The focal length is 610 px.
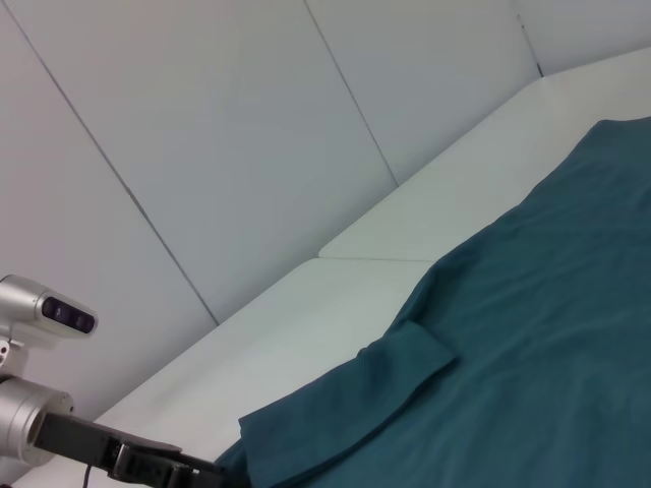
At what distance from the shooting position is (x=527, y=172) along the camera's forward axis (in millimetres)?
779

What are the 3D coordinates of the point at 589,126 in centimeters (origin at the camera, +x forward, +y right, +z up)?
(81.2, 33.7, 15.6)

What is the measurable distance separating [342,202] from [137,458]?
620 millimetres

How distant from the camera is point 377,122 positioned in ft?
3.37

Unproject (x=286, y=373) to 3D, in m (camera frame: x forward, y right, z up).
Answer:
(0.638, -0.046, -0.132)

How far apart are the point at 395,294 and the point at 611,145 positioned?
11.59 inches

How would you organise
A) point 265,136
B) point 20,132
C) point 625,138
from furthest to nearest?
point 265,136, point 20,132, point 625,138

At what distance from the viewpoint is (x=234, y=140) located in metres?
0.92

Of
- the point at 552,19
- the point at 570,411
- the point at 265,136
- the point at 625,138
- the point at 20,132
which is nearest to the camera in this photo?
the point at 570,411

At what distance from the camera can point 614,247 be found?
0.52 m

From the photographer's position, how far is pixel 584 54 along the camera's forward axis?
1071mm

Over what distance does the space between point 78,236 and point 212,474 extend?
47.8cm

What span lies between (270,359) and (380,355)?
0.638 feet

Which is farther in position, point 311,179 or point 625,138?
point 311,179

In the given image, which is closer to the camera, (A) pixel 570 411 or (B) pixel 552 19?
(A) pixel 570 411

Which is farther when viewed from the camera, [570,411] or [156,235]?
[156,235]

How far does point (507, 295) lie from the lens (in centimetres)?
54.2

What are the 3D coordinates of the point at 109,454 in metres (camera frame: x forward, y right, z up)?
(0.461, -0.164, -0.155)

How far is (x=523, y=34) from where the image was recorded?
113.7 cm

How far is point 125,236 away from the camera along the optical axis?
858 mm

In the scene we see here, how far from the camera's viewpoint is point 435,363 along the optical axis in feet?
1.62

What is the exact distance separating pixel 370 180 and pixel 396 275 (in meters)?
0.35

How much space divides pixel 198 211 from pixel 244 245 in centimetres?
8.7
